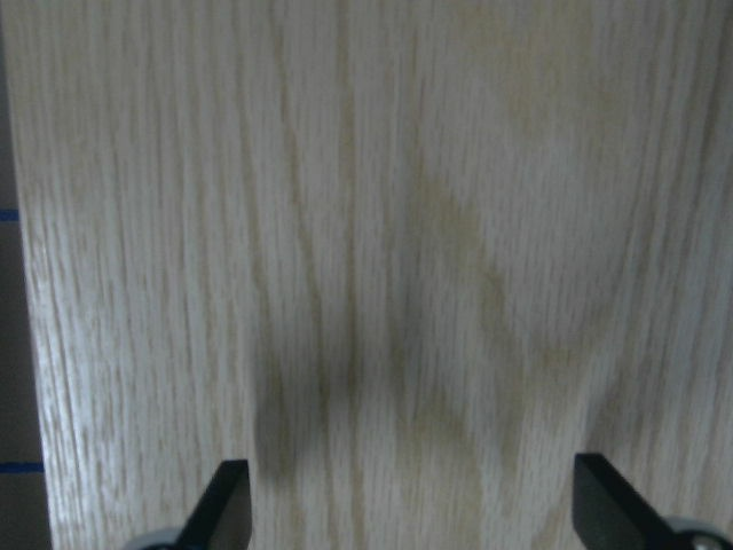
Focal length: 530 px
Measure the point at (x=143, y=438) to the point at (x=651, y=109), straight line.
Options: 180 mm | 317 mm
180 mm
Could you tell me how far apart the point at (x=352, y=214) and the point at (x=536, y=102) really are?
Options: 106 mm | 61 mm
61 mm
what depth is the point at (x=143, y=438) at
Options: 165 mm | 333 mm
165 mm
